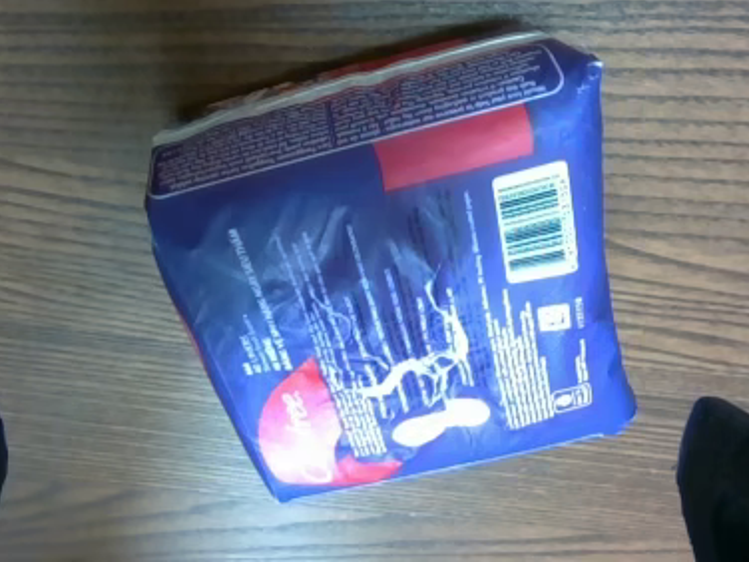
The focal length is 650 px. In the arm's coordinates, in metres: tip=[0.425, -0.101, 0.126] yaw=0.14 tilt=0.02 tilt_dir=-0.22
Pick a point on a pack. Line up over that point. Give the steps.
Pack: at (373, 202)
Going straight down, the gripper lands at: (319, 208)
Gap right in the image ≈ 0.013 m
Gap up in the image ≈ 0.002 m
Image right, in the arm's axes = (cos(yaw), sin(yaw)) = (cos(0.14), sin(0.14)) = (0.990, 0.140)
Image up, in the arm's axes = (-sin(yaw), cos(yaw)) = (-0.140, 0.990)
Move = gap right × image right + gap up × image up = 0.013 × (0.990, 0.140) + 0.002 × (-0.140, 0.990) = (0.013, 0.004) m
Goal = tip + move = (0.425, -0.101) + (0.013, 0.004) = (0.438, -0.097) m
Distance to move = √(0.013² + 0.004²) = 0.014 m
Already lined up (within 0.02 m)? 0.014 < 0.02, so yes
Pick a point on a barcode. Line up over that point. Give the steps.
Barcode: at (532, 192)
Going straight down, the gripper lands at: (319, 208)
Gap right in the image ≈ 0.053 m
Gap up in the image ≈ 0.005 m
Image right, in the arm's axes = (cos(yaw), sin(yaw)) = (cos(0.14), sin(0.14)) = (0.990, 0.140)
Image up, in the arm's axes = (-sin(yaw), cos(yaw)) = (-0.140, 0.990)
Move = gap right × image right + gap up × image up = 0.053 × (0.990, 0.140) + 0.005 × (-0.140, 0.990) = (0.052, 0.012) m
Goal = tip + move = (0.425, -0.101) + (0.052, 0.012) = (0.477, -0.089) m
Distance to move = √(0.052² + 0.012²) = 0.053 m
Already lined up (within 0.02 m)? 0.053 ≥ 0.02, so no
